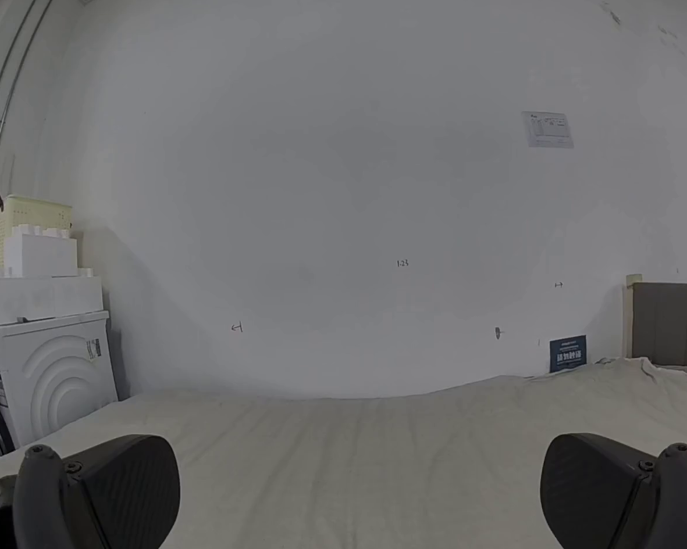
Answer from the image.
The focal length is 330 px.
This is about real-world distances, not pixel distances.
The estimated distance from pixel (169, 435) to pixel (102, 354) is 61 cm.
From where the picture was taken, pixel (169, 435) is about 79 cm away.
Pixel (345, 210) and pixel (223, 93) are 78 cm apart.
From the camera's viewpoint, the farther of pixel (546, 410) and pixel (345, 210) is pixel (345, 210).
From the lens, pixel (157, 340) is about 127 cm away.
